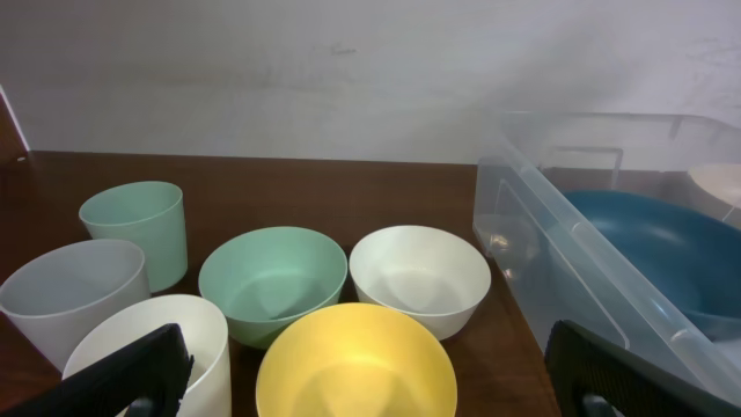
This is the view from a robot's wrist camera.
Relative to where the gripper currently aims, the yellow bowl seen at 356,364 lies 1cm to the left and 16cm down.
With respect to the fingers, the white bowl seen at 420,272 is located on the right.
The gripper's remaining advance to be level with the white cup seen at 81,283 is 15cm.
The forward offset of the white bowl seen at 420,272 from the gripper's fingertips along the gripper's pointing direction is 24cm.
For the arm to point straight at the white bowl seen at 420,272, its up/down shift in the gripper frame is 15cm down.
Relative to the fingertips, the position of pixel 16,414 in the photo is lower.
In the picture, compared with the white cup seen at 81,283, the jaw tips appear lower.
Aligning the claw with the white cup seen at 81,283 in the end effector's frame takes 21cm to the left and 10cm down.
